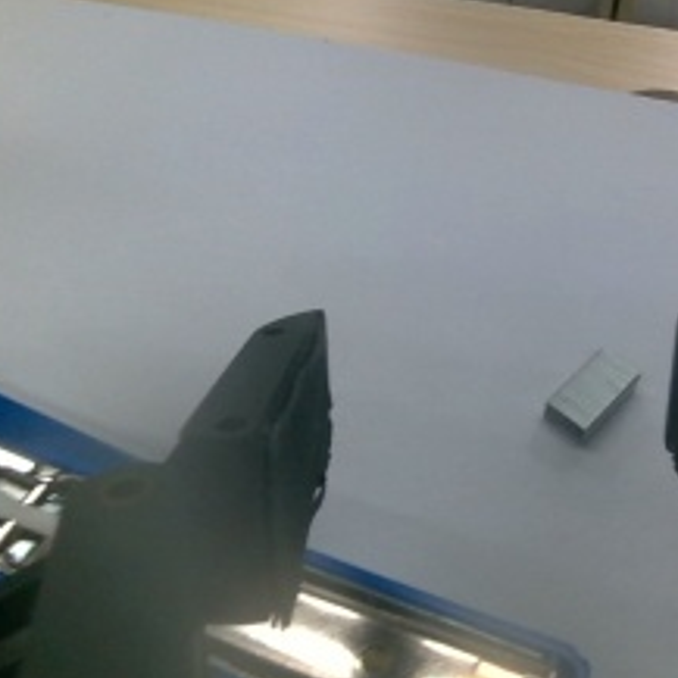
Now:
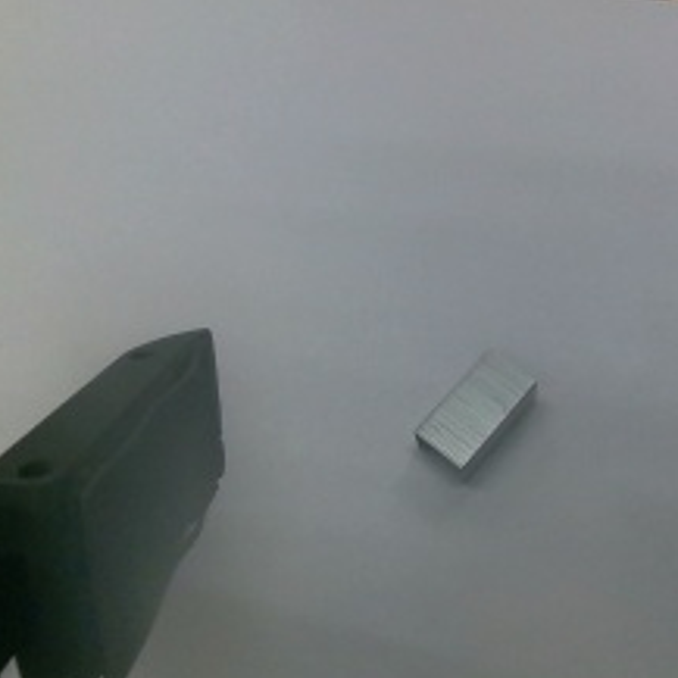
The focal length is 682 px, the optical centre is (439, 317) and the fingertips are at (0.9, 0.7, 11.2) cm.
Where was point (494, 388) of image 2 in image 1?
[607, 375]
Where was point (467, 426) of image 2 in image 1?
[588, 400]
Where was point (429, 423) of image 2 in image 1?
[558, 394]
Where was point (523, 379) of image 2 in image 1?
[629, 370]
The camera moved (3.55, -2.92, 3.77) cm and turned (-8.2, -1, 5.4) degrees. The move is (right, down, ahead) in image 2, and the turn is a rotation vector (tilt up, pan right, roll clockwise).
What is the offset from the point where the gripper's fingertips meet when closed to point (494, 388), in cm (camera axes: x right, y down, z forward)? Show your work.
Match in image 1: (607, 375)
Lens distortion: small
With the camera's turn undone = (607, 375) rotated by (8.2, 1, -5.4) degrees = (620, 261)
Shift in y = 261 - 388 = -127 px
Pixels from centre = 261 - 317 = -56 px
Depth = (focal length × move down - pixels from centre × move ahead) / shift = (682 × (-2.92) - (-56) × 3.77) / (-127) = (-1991.44 - (-211.12)) / (-127) = -1780.32 / (-127) = 14.0 cm
Right of the camera = (x - centre x) × depth / focal length = (494 - 439) × 14.0 / 682 = 1.1 cm
Down from the camera = (y - centre y) × depth / focal length = (388 - 317) × 14.0 / 682 = 1.5 cm
From the fingertips = (right, down, depth) - fingertips = (1.1, 1.5, 14.0) - (0.9, 0.7, 11.2) = (0.2, 0.8, 2.8) cm
If I closed now, would that point be between the fingertips? no
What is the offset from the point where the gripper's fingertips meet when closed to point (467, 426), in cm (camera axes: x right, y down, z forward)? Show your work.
Match in image 1: (588, 400)
Lens distortion: small
With the camera's turn undone = (588, 400) rotated by (8.2, 1, -5.4) degrees = (602, 287)
Shift in y = 287 - 426 = -139 px
Pixels from centre = 287 - 317 = -30 px
Depth = (focal length × move down - pixels from centre × move ahead) / shift = (682 × (-2.92) - (-30) × 3.77) / (-139) = (-1991.44 - (-113.1)) / (-139) = -1878.34 / (-139) = 13.5 cm
Right of the camera = (x - centre x) × depth / focal length = (467 - 439) × 13.5 / 682 = 0.6 cm
Down from the camera = (y - centre y) × depth / focal length = (426 - 317) × 13.5 / 682 = 2.2 cm
From the fingertips = (right, down, depth) - fingertips = (0.6, 2.2, 13.5) - (0.9, 0.7, 11.2) = (-0.3, 1.5, 2.3) cm
If I closed now, would that point be between the fingertips? no
